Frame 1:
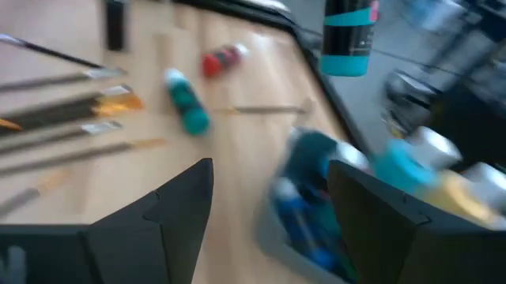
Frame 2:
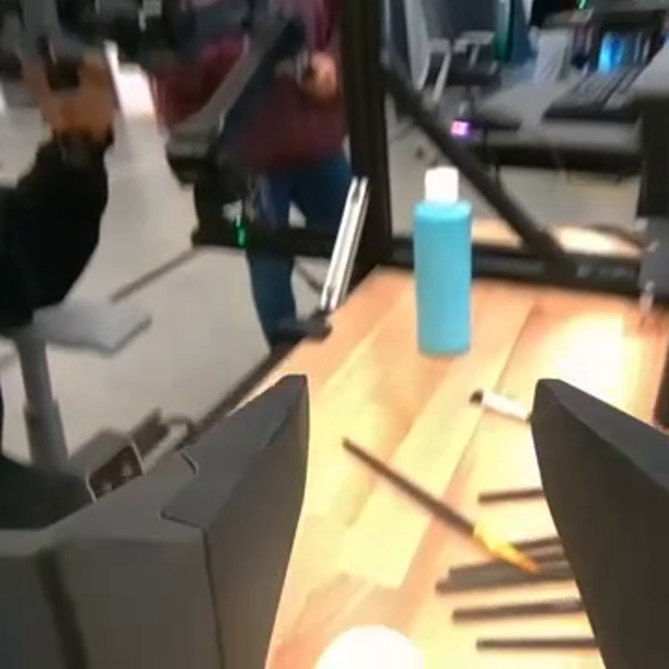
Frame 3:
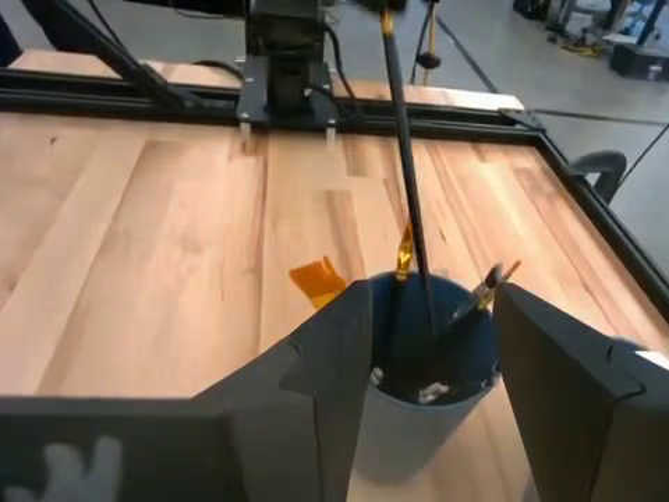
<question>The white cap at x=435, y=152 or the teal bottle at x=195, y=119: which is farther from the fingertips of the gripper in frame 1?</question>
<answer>The teal bottle</answer>
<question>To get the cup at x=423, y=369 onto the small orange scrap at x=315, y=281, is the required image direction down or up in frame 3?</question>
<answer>Up</answer>
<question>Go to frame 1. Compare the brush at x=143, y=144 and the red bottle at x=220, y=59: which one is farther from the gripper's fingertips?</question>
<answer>The red bottle</answer>
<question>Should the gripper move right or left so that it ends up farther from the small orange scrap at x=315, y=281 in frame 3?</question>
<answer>Right</answer>
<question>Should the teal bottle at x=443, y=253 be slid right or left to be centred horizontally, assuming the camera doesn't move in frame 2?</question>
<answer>Left</answer>
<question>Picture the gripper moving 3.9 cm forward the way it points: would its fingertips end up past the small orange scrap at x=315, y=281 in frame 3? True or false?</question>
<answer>False</answer>
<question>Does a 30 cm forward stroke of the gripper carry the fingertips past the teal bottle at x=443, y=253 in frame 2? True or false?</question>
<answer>False</answer>
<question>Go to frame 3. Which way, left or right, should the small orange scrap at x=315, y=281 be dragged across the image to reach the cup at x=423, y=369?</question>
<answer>Right</answer>
